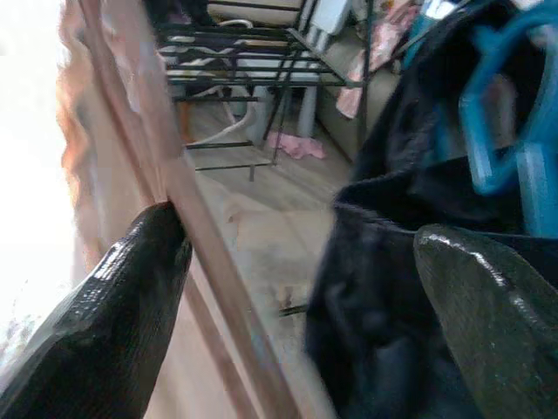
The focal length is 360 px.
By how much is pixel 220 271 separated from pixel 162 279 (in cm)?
1.9

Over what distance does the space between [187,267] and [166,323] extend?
1.4cm

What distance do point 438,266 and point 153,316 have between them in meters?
0.069

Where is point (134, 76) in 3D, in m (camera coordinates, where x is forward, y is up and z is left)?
(0.096, 0.036, 0.040)

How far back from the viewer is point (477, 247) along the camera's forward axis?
7.8 centimetres

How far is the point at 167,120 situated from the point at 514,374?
0.317 ft

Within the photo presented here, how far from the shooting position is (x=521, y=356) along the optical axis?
62 millimetres

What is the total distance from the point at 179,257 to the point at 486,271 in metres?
0.066

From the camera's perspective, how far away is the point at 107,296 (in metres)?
0.062

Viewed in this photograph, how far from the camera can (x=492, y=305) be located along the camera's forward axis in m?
0.070

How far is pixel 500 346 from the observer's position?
68 mm

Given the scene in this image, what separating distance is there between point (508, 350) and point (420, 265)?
0.120ft

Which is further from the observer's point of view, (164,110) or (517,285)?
(164,110)

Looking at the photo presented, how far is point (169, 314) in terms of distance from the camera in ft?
0.263

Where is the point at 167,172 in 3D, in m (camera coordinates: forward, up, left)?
(0.094, 0.010, 0.030)

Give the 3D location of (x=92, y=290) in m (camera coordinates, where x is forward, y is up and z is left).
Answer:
(0.064, -0.015, 0.034)

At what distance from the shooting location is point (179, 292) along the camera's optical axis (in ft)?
0.279

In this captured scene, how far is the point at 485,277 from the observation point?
72 mm

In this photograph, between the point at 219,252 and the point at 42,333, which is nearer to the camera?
the point at 42,333

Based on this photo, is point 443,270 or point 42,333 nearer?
point 42,333

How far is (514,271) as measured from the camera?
7.0cm
